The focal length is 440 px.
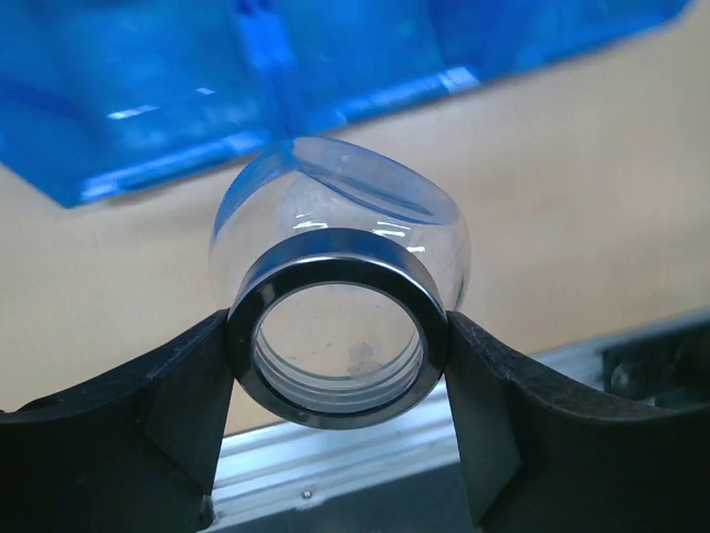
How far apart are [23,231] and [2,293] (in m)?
0.051

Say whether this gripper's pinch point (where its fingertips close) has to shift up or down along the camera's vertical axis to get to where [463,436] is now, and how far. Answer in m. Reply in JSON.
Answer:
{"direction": "down", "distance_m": 0.030}

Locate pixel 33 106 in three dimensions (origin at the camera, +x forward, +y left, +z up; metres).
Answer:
(0.256, 0.193, 0.099)

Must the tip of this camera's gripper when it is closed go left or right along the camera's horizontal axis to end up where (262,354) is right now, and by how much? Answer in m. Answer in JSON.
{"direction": "left", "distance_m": 0.024}

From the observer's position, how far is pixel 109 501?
0.073 m

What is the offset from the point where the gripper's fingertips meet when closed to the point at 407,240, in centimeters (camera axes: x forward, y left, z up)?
(0.2, -2.3, 2.7)

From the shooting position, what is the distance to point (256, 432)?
0.389 meters

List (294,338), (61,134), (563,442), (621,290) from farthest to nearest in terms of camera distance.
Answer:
(621,290), (61,134), (294,338), (563,442)

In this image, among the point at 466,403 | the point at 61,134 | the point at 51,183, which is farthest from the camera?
the point at 61,134

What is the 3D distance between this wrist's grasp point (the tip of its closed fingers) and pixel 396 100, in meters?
0.204

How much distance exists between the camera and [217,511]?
39.6 cm

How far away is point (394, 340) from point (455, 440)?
0.332 m

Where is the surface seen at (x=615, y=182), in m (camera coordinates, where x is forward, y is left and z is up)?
(0.404, -0.241, 0.085)

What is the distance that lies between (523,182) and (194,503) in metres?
0.364

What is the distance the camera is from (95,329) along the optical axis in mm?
344

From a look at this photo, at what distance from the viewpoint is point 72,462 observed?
6.3 centimetres

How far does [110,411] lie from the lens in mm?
73

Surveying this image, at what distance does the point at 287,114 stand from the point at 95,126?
156 millimetres

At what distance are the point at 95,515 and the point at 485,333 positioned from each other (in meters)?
0.095

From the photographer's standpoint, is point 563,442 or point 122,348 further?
point 122,348

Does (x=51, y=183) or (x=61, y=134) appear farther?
(x=61, y=134)

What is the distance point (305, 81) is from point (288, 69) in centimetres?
10.6

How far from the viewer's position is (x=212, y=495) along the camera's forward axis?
393 millimetres

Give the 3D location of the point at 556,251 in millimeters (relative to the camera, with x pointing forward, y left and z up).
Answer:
(407, -187, 20)

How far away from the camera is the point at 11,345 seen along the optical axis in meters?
0.335

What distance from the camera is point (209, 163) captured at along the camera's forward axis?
0.293m

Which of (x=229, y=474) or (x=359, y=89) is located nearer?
(x=359, y=89)
